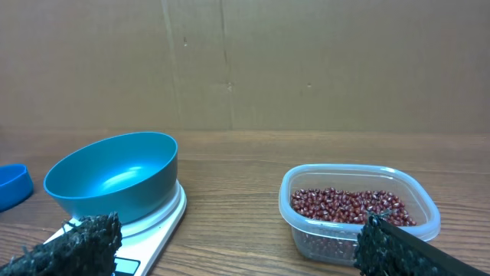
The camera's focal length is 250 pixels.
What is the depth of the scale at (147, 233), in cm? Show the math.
Actual span ≈ 4.8 cm
Opposite edges: (135, 221), (167, 242)
Span in the image = √((167 − 135)² + (242 − 221)²) = 38 px
Distance = focal length × actual span ÷ span in the image = 250 × 4.8 ÷ 38 = 31.6 cm
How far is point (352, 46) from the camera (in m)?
0.517
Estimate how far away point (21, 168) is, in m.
0.455
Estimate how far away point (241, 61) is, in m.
0.579
